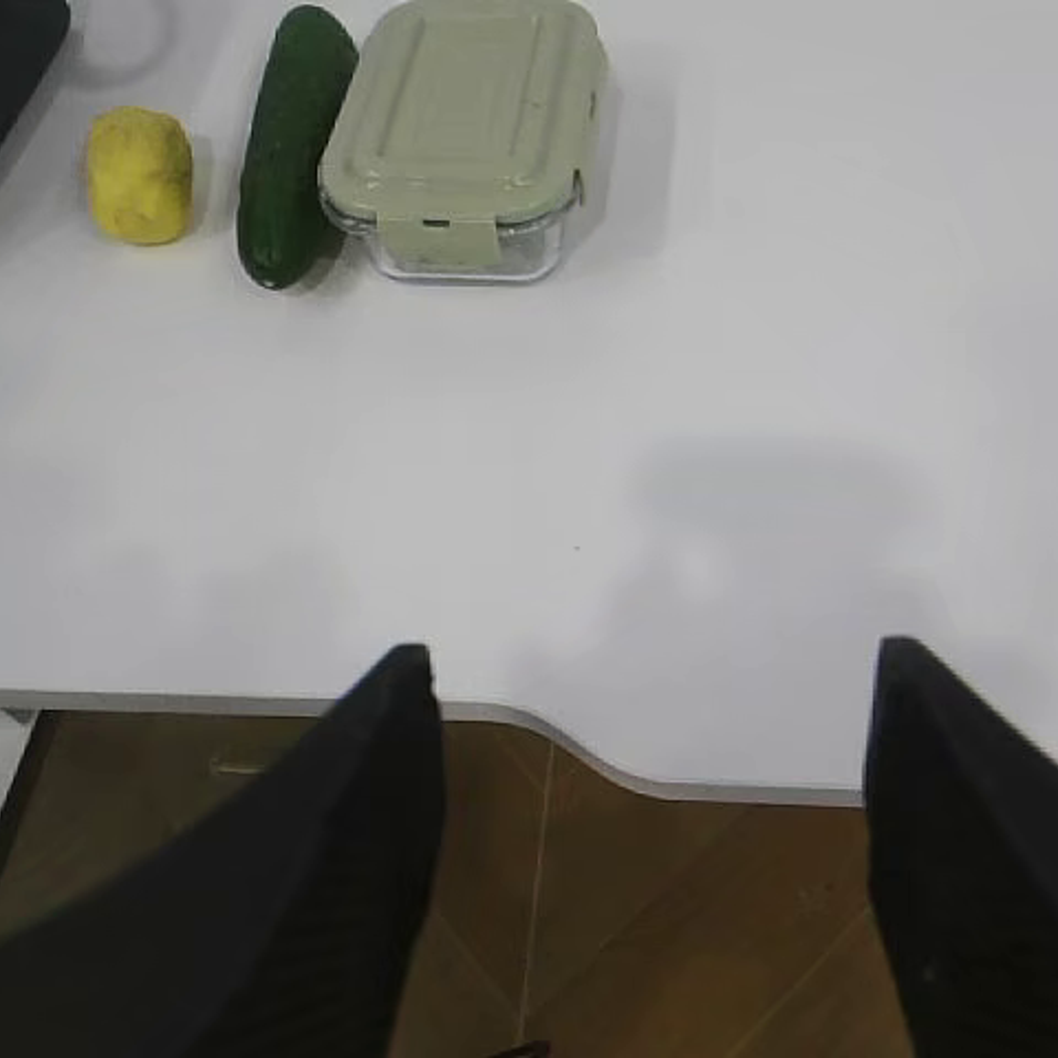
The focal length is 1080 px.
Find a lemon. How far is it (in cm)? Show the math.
Location: (137, 175)
Opposite edges: (141, 109), (141, 245)
Size in the image = 245 - 109 = 136 px
Physical size ≈ 5.8 cm
Distance = focal length × physical size / size in the image = 1080 × 5.8 / 136 = 46.1 cm
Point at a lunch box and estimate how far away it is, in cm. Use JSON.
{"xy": [470, 133], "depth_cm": 43.2}
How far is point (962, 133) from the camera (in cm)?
50.5
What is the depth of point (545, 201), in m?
0.416
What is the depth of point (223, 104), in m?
0.528
